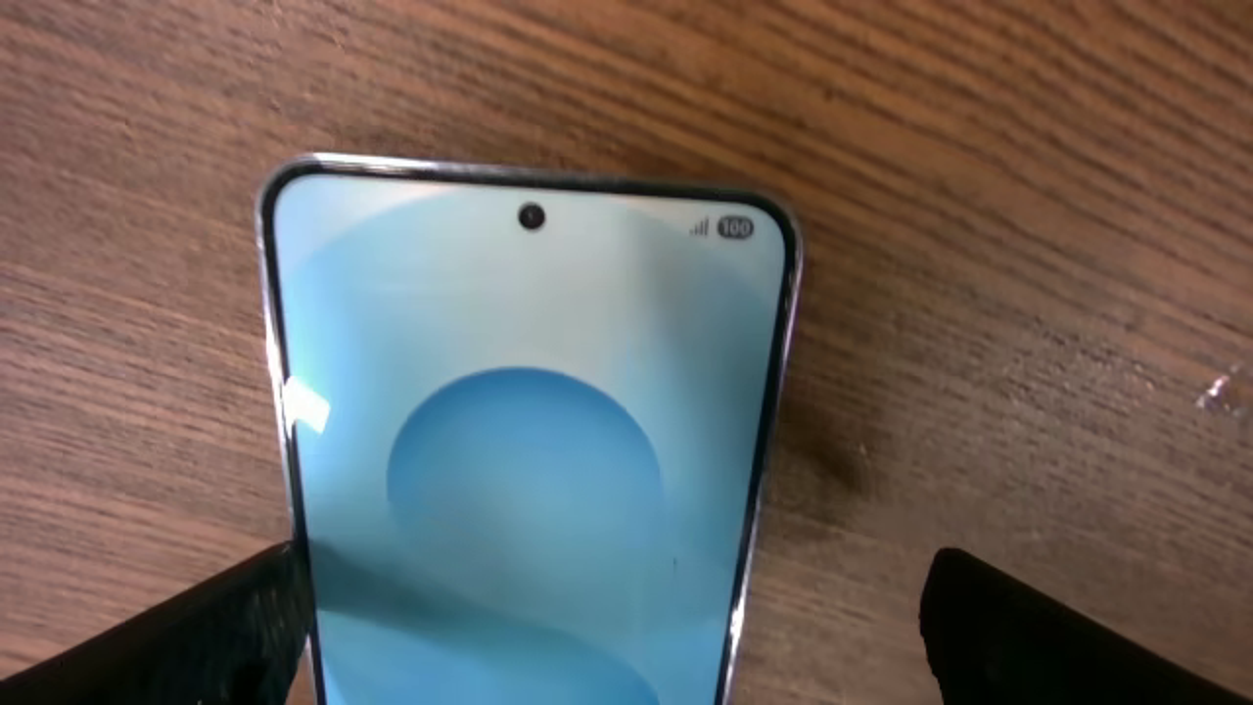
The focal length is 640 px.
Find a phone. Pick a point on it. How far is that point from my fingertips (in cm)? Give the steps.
Where the fingertips would meet: pixel (621, 579), depth ~ 9.5 cm
Phone: pixel (529, 320), depth ~ 9.0 cm
Ahead = object depth - fingertip depth = 9.0 - 9.5 = -0.5 cm
Right of the fingertips ~ -1.3 cm
Down from the fingertips ~ -3.9 cm
Total distance = sqrt(ahead**2 + right**2 + down**2) = sqrt((-0.5)**2 + (-1.3)**2 + (-3.9)**2) = 4.1 cm
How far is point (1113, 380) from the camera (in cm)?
10.2
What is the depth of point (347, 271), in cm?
8.7
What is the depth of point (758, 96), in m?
0.085
